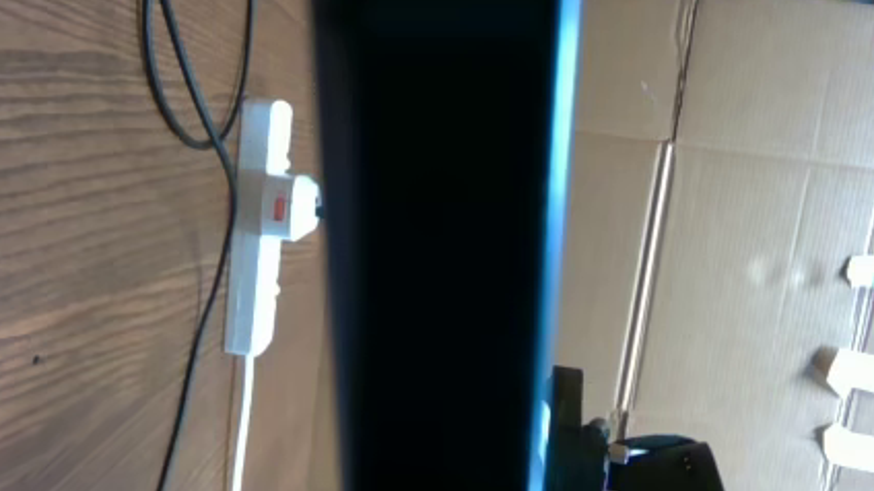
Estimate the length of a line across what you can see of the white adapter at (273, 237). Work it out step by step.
True size ≈ 20.3 cm
Edges: (266, 347), (283, 102)
Size in pixels = √((283 − 266)² + (347 − 102)²) = 246 px
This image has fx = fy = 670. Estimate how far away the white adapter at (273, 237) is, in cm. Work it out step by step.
Depth = focal length × true size ÷ size in pixels = 670 × 20.3 ÷ 246 = 55.3 cm
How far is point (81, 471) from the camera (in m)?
0.344
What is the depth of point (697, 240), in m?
0.913
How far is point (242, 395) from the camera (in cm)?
58.0
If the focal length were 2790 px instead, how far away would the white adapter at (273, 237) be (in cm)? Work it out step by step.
Depth = focal length × true size ÷ size in pixels = 2790 × 20.3 ÷ 246 = 230.2 cm
